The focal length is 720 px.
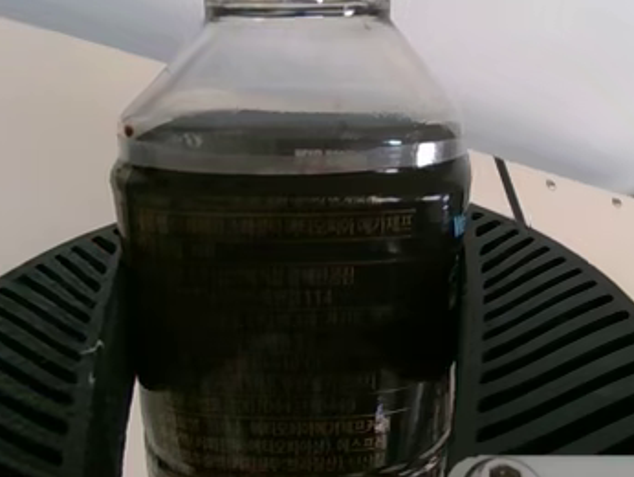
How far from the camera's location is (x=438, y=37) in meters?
0.734

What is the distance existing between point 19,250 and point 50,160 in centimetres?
8.1

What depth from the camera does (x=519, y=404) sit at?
8.6 cm

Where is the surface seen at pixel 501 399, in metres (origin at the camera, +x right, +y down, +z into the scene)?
(0.023, 0.020, 0.088)

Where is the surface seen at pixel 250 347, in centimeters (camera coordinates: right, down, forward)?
(-0.9, 1.6, 10.4)

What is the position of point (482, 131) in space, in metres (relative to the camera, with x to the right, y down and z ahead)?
(0.204, -0.132, 0.867)

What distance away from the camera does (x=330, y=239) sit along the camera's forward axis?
99 mm

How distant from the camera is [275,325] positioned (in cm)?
10.3

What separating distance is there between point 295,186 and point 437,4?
649 mm

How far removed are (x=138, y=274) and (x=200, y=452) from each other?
0.029m

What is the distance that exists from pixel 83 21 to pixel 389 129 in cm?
63.2

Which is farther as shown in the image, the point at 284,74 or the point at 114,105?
the point at 114,105

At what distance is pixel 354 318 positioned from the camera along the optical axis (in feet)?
0.337

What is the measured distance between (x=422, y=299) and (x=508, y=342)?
0.60 inches

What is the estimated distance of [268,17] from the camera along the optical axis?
0.110 metres

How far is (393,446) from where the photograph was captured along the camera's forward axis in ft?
0.364

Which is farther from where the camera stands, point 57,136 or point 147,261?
point 57,136

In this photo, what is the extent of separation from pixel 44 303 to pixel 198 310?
0.023 metres

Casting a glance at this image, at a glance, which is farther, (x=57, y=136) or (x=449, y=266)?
(x=57, y=136)

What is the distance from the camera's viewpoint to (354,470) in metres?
0.110

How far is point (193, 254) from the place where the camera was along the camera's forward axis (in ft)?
0.335
